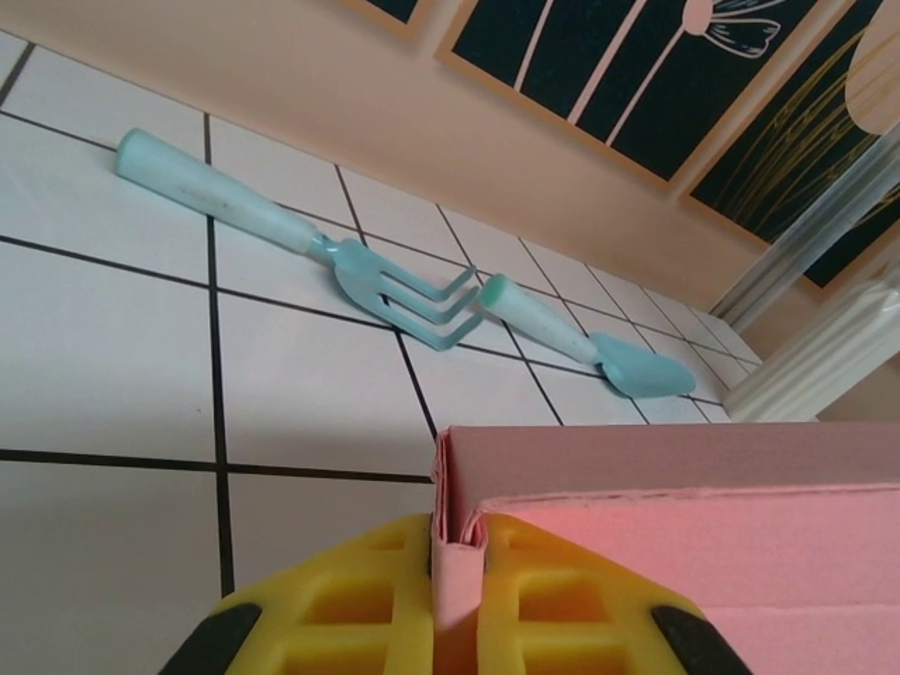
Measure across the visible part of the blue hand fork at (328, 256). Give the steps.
Real size ≈ 20.3 cm
Opposite edges: (116, 167), (480, 320)
Size in the image = √((480 - 116)² + (320 - 167)²) = 395 px
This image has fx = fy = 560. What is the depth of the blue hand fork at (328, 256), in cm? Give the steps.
Depth = focal length · real size / size in the image = 560 · 20.3 / 395 = 28.8 cm
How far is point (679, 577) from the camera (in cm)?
11.0
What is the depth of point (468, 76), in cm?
47.0
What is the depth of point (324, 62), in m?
0.425
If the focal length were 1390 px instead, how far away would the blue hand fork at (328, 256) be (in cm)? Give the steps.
Depth = focal length · real size / size in the image = 1390 · 20.3 / 395 = 71.4 cm
